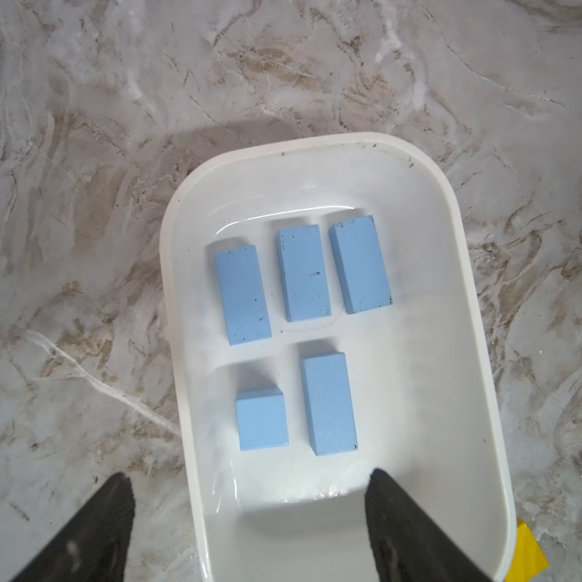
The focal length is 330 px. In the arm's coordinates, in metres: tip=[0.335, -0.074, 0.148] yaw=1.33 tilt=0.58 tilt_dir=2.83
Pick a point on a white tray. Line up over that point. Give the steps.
White tray: at (470, 352)
Spot straight below the gripper: (241, 407)
Error right in the picture ≈ 0.123 m
Error up in the picture ≈ 0.033 m
Picture right, in the arm's axes = (cos(yaw), sin(yaw)) = (cos(1.33), sin(1.33)) = (0.238, 0.971)
Picture up, in the arm's axes = (-sin(yaw), cos(yaw)) = (-0.971, 0.238)
Move = error right × picture right + error up × picture up = 0.123 × (0.238, 0.971) + 0.033 × (-0.971, 0.238) = (-0.003, 0.127) m
Target = tip + move = (0.335, -0.074) + (-0.003, 0.127) = (0.332, 0.053) m
Distance to move = √((-0.003)² + 0.127²) = 0.127 m
Already lined up (within 0.02 m)? 0.127 ≥ 0.02, so no
